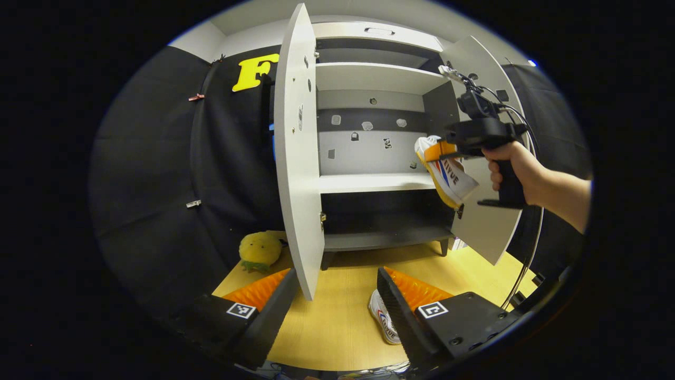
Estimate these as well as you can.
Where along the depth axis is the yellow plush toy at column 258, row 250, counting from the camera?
In this image, the depth of the yellow plush toy at column 258, row 250 is roughly 52.0cm.

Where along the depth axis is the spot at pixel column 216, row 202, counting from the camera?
In this image, the depth of the spot at pixel column 216, row 202 is roughly 79.2cm.

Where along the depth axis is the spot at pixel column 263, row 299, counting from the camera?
In this image, the depth of the spot at pixel column 263, row 299 is roughly 8.8cm.

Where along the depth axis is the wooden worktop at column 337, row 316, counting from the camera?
In this image, the depth of the wooden worktop at column 337, row 316 is roughly 32.8cm.

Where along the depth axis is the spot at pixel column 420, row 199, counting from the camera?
In this image, the depth of the spot at pixel column 420, row 199 is roughly 74.7cm.

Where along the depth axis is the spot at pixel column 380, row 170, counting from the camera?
In this image, the depth of the spot at pixel column 380, row 170 is roughly 72.6cm.

